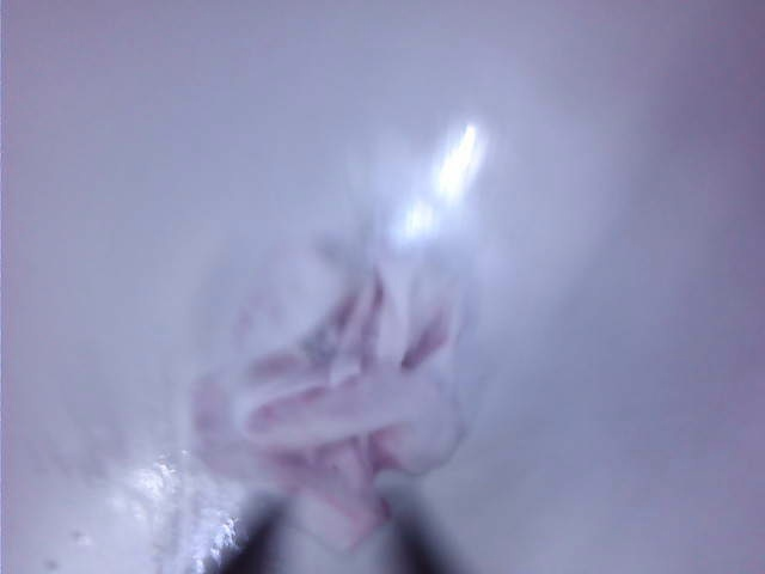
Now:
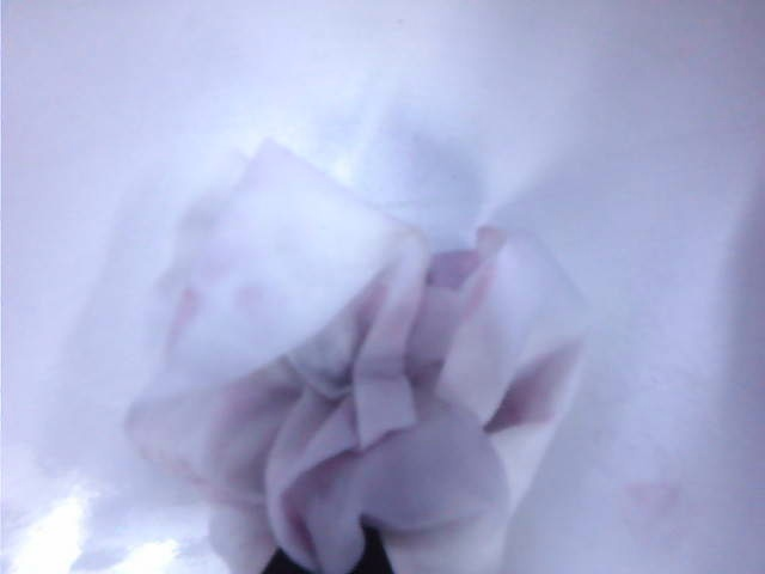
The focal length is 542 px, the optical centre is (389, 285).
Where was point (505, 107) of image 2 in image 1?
out of view
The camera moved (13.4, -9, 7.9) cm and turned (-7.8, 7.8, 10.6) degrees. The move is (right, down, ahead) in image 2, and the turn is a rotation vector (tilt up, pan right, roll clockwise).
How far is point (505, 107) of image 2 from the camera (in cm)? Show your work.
In image 1: out of view, so can't triangulate
Estimated depth ≈ 10.4 cm
